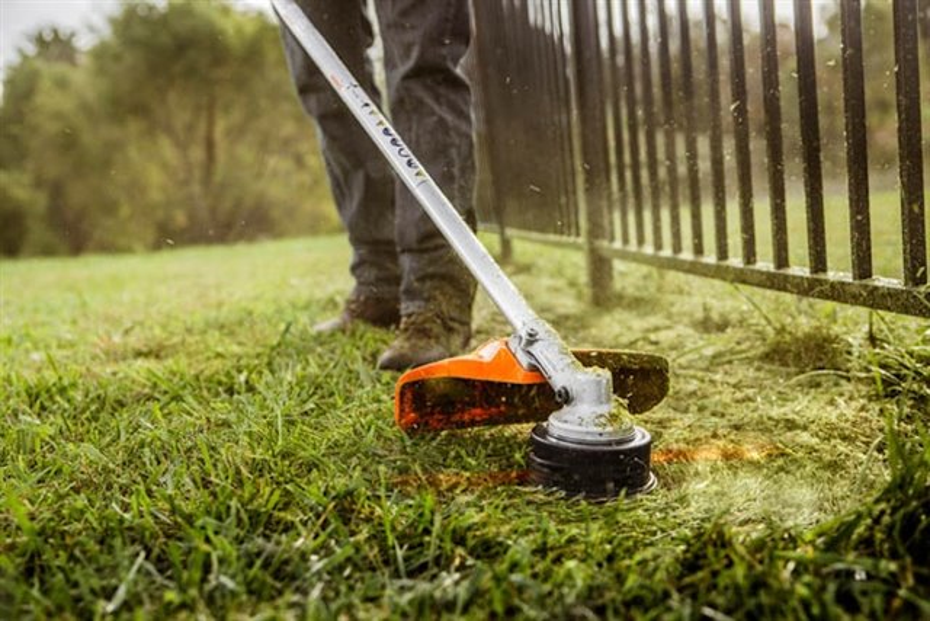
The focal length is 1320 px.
camera range to the work boot seen at (425,342)	2.3 m.
point (526,402) distance from viewpoint	1.8 m.
depth at point (881,293)	2.0 m.
point (124,525) z distance from camera	1.6 m.
sensor-to-point (244,501) distance	1.6 m.
point (526,402) → the work boot seen at (425,342) length	0.5 m.
